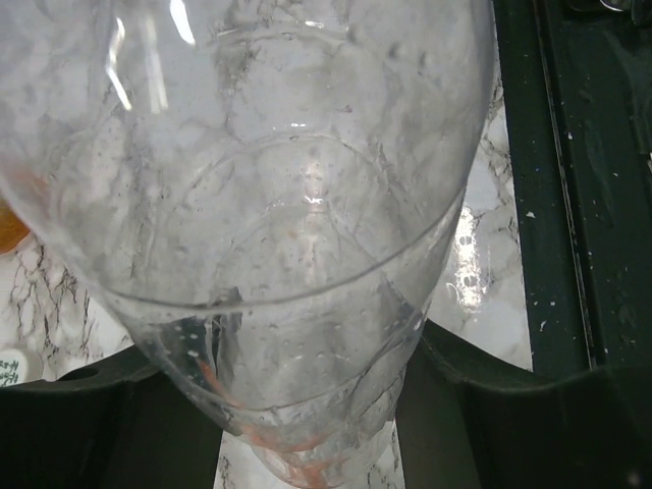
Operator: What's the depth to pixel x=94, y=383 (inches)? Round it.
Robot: 3 in
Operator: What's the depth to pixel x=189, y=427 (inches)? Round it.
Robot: 4 in
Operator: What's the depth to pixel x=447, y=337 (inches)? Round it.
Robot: 4 in
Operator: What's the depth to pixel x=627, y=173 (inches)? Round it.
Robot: 10 in
